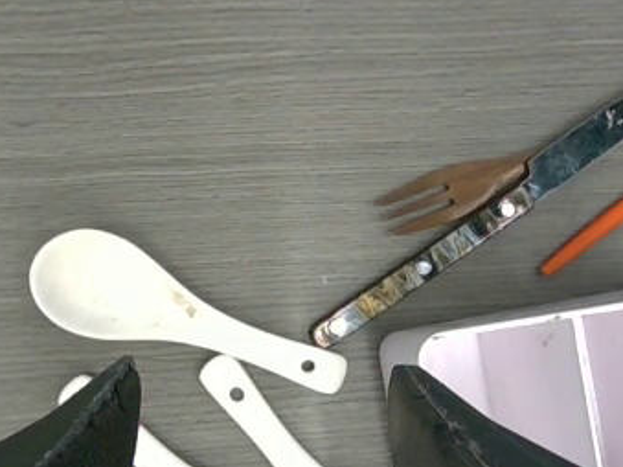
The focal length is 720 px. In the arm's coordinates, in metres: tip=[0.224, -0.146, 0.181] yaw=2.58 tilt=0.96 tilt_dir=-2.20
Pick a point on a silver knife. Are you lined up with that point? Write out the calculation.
Silver knife: at (561, 160)
Going straight down, the gripper lands at: (236, 364)
Offset right in the picture ≈ 0.145 m
Offset up in the picture ≈ 0.091 m
Picture right, in the arm's axes = (cos(yaw), sin(yaw)) = (cos(2.58), sin(2.58)) = (-0.846, 0.533)
Picture up, in the arm's axes = (-sin(yaw), cos(yaw)) = (-0.533, -0.846)
Move = offset right × picture right + offset up × picture up = 0.145 × (-0.846, 0.533) + 0.091 × (-0.533, -0.846) = (-0.171, 0.000) m
Goal = tip + move = (0.224, -0.146) + (-0.171, 0.000) = (0.053, -0.146) m
Length of the move = √((-0.171)² + 0.000²) = 0.171 m
Lined up (within 0.02 m)? 0.171 ≥ 0.02, so no
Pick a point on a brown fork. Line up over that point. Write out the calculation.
Brown fork: at (458, 188)
Going straight down, the gripper lands at: (236, 364)
Offset right in the picture ≈ 0.099 m
Offset up in the picture ≈ 0.079 m
Picture right, in the arm's axes = (cos(yaw), sin(yaw)) = (cos(2.58), sin(2.58)) = (-0.846, 0.533)
Picture up, in the arm's axes = (-sin(yaw), cos(yaw)) = (-0.533, -0.846)
Move = offset right × picture right + offset up × picture up = 0.099 × (-0.846, 0.533) + 0.079 × (-0.533, -0.846) = (-0.126, -0.014) m
Goal = tip + move = (0.224, -0.146) + (-0.126, -0.014) = (0.098, -0.160) m
Length of the move = √((-0.126)² + (-0.014)²) = 0.127 m
Lined up already (within 0.02 m)? 0.127 ≥ 0.02, so no
